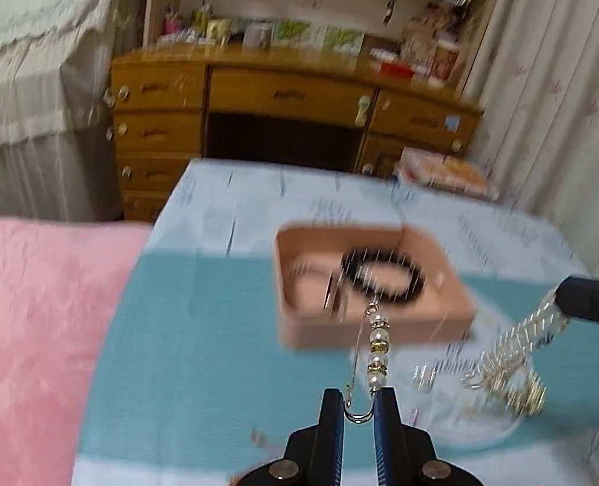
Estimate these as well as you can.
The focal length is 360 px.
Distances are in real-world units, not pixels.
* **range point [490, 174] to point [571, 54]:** 0.475 meters
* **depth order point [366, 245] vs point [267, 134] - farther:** Point [267, 134]
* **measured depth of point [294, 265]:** 0.368 meters
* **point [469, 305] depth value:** 0.306 meters
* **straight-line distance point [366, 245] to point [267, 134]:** 1.034 meters
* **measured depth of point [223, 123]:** 1.178 meters
